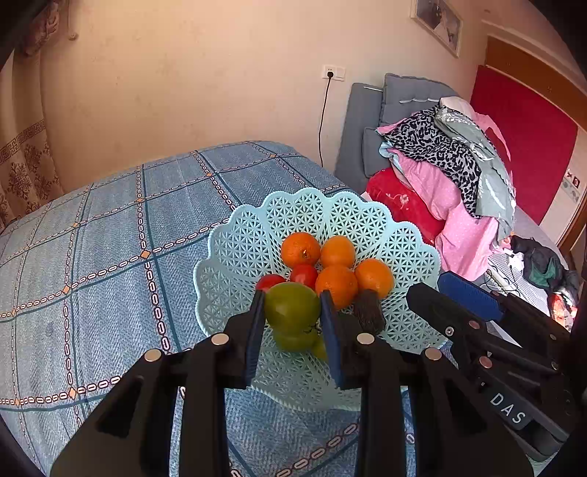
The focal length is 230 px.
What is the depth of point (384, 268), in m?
0.199
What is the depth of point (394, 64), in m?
1.158
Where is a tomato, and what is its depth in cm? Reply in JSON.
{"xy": [272, 277], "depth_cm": 19.5}
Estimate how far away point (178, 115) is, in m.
0.824
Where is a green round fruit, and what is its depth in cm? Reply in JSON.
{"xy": [292, 305], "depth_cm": 10.5}
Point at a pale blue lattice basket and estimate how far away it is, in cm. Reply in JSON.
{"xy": [243, 247], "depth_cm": 21.5}
